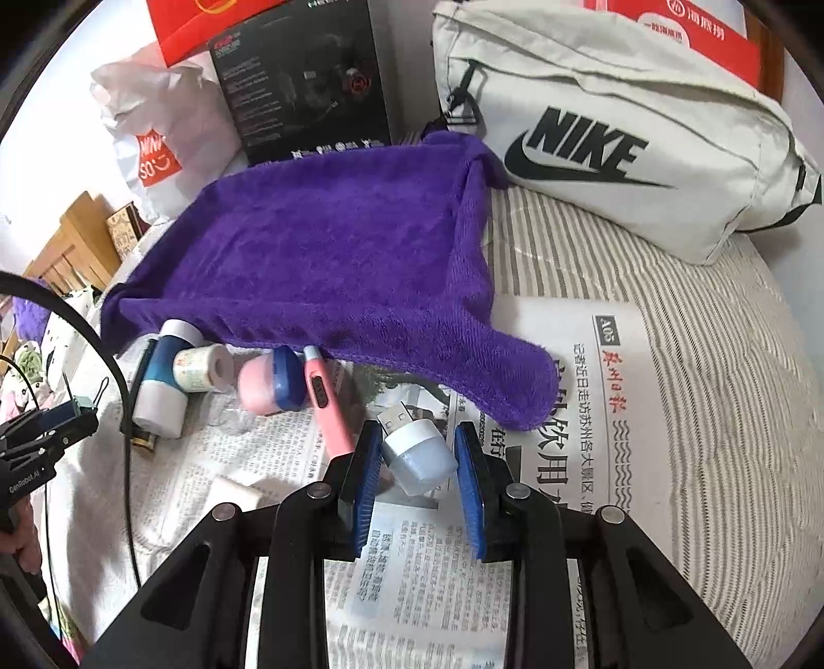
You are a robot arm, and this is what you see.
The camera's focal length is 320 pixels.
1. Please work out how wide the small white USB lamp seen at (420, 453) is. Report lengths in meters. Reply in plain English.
From the image, the width of the small white USB lamp seen at (420, 453) is estimated at 0.022 m.
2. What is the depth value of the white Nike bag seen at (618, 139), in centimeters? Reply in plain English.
The white Nike bag seen at (618, 139) is at a depth of 15.7 cm.
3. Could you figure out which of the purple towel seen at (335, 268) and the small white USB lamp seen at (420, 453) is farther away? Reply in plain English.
Between the small white USB lamp seen at (420, 453) and the purple towel seen at (335, 268), the one that lies farther from the camera is the purple towel.
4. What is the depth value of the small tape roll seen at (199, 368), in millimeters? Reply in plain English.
In this image, the depth of the small tape roll seen at (199, 368) is roughly 154 mm.
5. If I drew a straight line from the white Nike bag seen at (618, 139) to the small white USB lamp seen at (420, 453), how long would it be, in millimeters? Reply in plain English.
The distance from the white Nike bag seen at (618, 139) to the small white USB lamp seen at (420, 453) is 243 mm.
